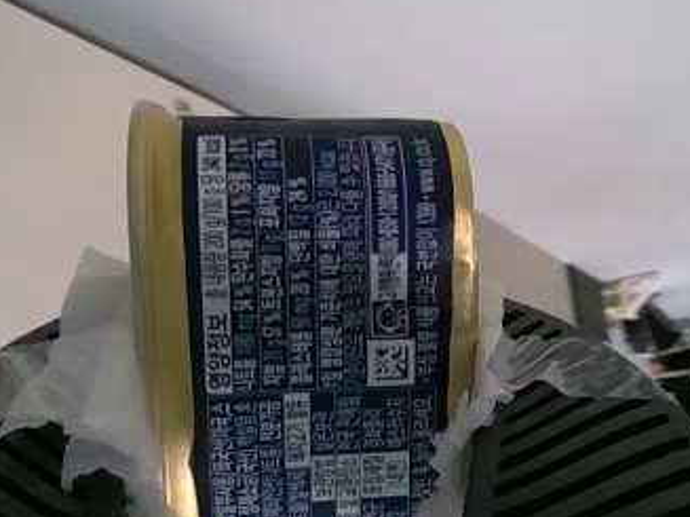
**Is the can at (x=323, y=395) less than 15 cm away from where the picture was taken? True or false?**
True

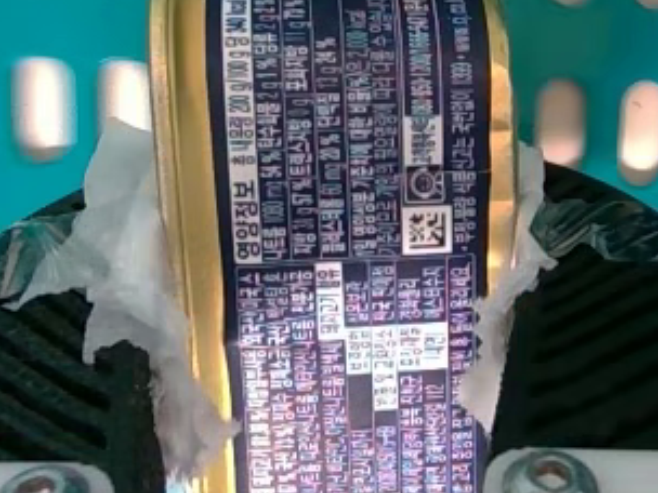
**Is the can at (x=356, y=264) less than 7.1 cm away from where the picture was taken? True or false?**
False

